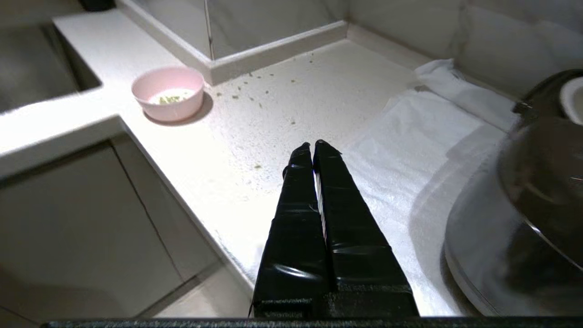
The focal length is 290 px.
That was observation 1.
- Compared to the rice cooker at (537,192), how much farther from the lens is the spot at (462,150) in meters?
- 0.292 m behind.
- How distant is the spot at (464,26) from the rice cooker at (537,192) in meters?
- approx 0.528 m
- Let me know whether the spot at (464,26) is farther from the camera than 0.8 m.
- no
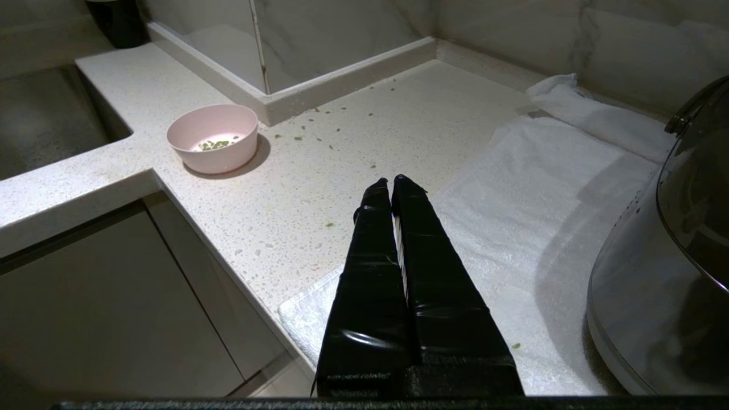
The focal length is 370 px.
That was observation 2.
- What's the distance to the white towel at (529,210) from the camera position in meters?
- The depth is 0.440 m.
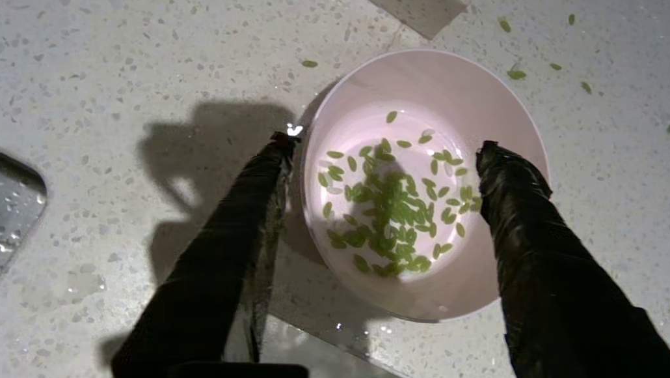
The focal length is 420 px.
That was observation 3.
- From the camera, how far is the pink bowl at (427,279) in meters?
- I'd estimate 0.228 m.
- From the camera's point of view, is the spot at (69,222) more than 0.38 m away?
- no
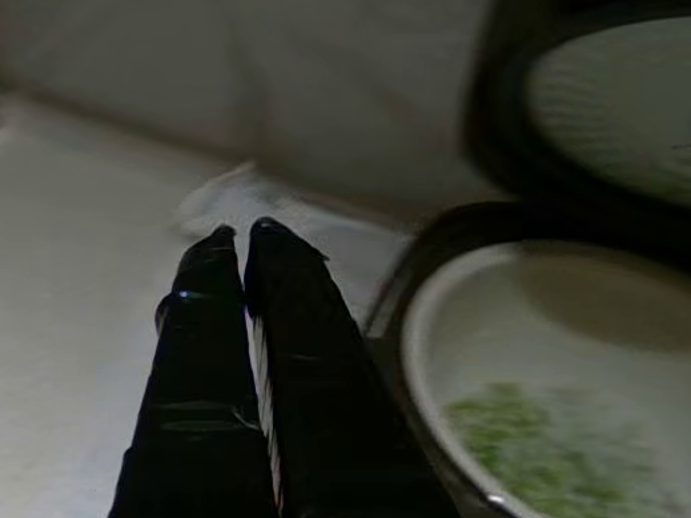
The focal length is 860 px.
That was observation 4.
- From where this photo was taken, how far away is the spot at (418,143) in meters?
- Maybe 0.764 m.
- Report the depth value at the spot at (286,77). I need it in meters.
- I'd say 0.761 m.
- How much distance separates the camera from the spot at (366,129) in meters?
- The depth is 0.770 m.
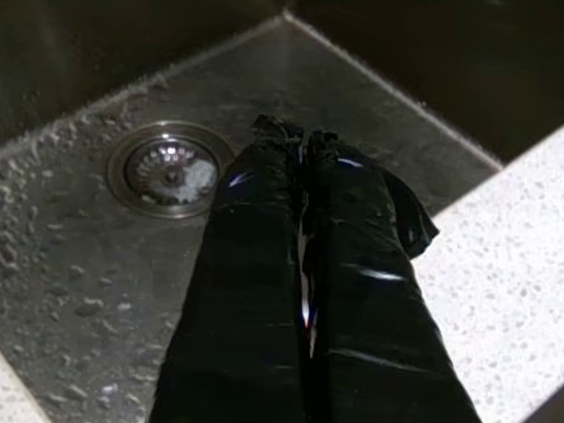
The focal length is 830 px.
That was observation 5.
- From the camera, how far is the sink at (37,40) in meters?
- That's 0.687 m.
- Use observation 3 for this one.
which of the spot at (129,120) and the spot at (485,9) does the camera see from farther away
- the spot at (485,9)
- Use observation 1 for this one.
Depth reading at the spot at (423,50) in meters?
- That's 0.673 m.
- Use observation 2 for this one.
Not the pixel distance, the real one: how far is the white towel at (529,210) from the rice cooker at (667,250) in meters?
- About 0.244 m apart.
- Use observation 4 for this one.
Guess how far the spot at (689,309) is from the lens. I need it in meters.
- It's roughly 0.569 m from the lens.
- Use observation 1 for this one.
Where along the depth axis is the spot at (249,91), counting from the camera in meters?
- I'd estimate 0.586 m.
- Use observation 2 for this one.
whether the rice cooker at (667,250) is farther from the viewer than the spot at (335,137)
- no
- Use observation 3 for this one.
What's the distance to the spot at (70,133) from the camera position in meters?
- 0.196 m from the camera.
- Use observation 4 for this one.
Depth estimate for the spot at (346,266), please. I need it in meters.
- I'd say 0.733 m.
